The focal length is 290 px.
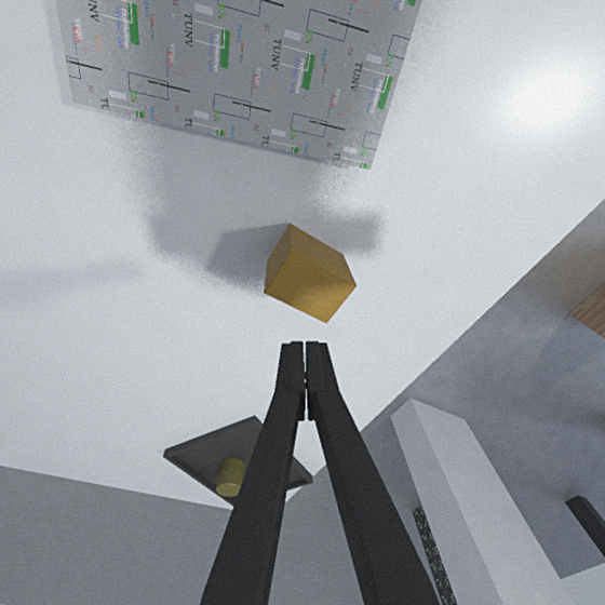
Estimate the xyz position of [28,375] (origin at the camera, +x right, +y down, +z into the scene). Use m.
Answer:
(-0.323, 0.086, 0.344)

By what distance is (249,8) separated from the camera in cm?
17.6

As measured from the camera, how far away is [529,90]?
0.722ft

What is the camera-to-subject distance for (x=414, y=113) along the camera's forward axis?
0.224m

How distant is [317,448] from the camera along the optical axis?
45.6 centimetres

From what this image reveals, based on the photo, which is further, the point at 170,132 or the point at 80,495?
the point at 80,495

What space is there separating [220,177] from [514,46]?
0.766 ft

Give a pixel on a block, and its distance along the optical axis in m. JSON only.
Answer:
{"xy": [308, 274], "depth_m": 0.221}

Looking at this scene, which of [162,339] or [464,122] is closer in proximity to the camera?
[464,122]

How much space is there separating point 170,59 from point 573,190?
0.341 meters

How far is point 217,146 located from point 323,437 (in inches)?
8.80

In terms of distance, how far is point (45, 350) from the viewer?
1.071ft

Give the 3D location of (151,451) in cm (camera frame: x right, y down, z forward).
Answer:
(-22.6, 22.2, 43.6)

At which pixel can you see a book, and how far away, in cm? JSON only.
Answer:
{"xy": [245, 67], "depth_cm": 19.1}

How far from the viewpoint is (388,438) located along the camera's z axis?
1590 mm

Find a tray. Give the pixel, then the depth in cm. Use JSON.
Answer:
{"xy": [222, 447], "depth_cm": 43.6}

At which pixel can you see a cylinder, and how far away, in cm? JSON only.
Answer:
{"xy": [230, 476], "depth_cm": 42.7}

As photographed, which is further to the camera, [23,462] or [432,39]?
[23,462]

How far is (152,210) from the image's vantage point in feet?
0.827

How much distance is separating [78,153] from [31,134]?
31 mm

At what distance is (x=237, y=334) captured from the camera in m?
0.328
